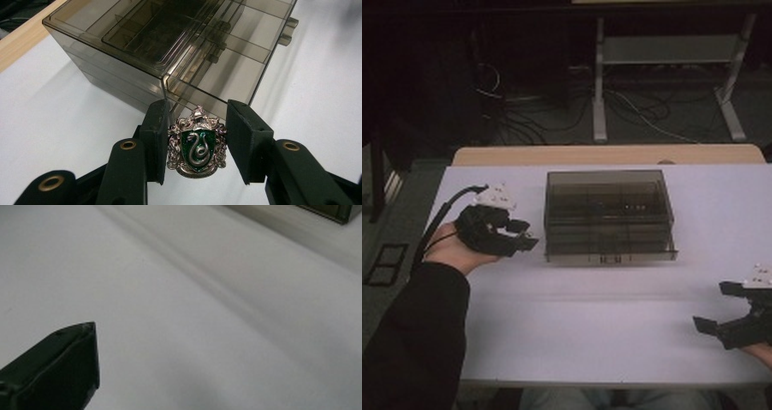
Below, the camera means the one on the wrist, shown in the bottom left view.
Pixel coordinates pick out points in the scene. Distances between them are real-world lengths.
A straight line from pixel (77, 304) to pixel (320, 334) would be 165 mm long.
The range from the camera to pixel (320, 334) is 155 mm.
Between pixel (8, 377) and pixel (77, 304), the one that comes first in depth is pixel (8, 377).
Looking through the camera, pixel (274, 275) is about 187 mm away.
